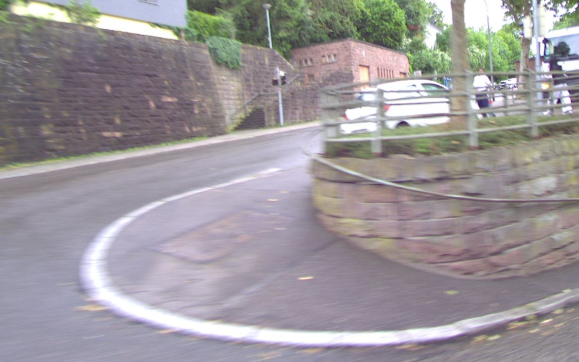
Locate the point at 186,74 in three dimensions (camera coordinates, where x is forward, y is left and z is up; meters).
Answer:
(24.13, 4.94, 5.03)

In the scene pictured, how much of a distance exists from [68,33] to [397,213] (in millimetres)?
18023

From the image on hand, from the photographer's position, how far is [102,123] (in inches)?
786

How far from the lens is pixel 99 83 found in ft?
66.2

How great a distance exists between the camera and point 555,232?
610 centimetres

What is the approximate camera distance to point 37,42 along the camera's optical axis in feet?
60.8

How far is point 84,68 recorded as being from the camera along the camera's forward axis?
19.7 metres

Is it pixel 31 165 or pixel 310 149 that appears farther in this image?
pixel 31 165

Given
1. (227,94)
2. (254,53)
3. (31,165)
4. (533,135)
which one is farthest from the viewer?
(254,53)

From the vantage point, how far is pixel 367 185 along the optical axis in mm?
5768

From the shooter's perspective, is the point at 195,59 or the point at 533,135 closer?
the point at 533,135

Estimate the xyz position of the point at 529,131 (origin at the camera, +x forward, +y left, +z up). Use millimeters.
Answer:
(6145, -3235, 639)

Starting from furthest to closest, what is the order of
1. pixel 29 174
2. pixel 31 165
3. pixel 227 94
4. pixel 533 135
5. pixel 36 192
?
1. pixel 227 94
2. pixel 31 165
3. pixel 29 174
4. pixel 36 192
5. pixel 533 135

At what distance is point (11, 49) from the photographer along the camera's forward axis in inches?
699

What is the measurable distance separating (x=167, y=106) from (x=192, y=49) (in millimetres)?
3790

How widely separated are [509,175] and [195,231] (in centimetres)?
393

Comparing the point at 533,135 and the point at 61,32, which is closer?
the point at 533,135

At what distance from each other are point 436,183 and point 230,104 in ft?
80.1

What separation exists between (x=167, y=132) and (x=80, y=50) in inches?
185

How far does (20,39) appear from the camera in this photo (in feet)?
59.2

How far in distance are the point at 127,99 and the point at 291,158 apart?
1186cm

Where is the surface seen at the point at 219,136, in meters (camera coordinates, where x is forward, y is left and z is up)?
(22.97, 3.19, 1.98)

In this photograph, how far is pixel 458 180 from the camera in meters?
5.39
